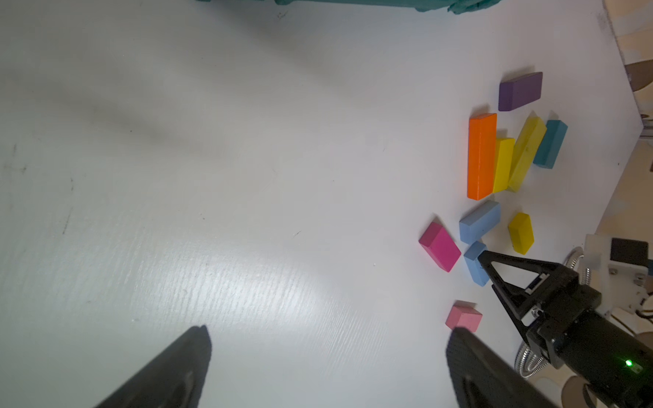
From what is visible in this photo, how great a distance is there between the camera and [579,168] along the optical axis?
43.3cm

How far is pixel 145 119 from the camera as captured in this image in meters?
0.143

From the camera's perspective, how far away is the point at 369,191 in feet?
0.754

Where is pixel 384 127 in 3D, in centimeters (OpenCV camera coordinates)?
(5.2, -6.4, 22.0)

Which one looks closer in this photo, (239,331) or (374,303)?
(239,331)

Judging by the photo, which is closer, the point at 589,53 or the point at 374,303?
the point at 374,303

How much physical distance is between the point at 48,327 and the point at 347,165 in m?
0.217

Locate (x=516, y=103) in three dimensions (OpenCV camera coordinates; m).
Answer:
(0.217, -0.108, 0.276)

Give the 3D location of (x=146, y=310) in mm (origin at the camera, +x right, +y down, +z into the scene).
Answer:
(-122, 68, 170)

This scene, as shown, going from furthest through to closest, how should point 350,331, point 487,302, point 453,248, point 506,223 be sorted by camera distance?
1. point 487,302
2. point 506,223
3. point 453,248
4. point 350,331

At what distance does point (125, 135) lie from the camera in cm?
14.1

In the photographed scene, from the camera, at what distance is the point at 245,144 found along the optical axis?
0.171 meters

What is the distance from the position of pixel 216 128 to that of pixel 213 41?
0.047 meters

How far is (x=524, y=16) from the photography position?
0.878 ft

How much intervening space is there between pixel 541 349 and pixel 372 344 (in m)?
0.198

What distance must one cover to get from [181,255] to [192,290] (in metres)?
0.027

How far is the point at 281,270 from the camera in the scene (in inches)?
8.25

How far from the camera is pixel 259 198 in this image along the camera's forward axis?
0.607 feet

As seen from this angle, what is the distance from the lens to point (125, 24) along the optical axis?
0.424 ft

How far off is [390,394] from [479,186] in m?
0.277

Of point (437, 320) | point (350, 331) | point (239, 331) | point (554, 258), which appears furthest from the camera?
point (554, 258)

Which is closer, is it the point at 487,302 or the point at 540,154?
the point at 540,154

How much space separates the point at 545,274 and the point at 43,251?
44.3 cm
